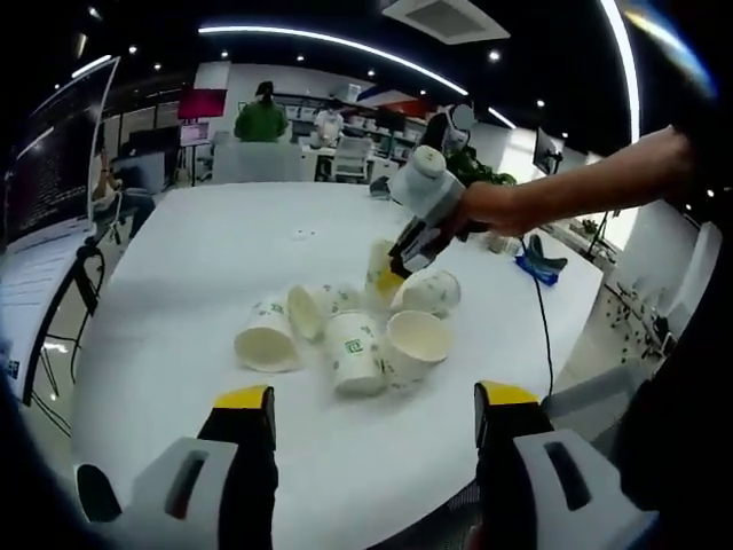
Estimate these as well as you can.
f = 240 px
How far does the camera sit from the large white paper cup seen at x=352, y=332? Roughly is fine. 27 centimeters
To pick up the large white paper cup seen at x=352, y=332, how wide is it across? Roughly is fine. 6 centimeters
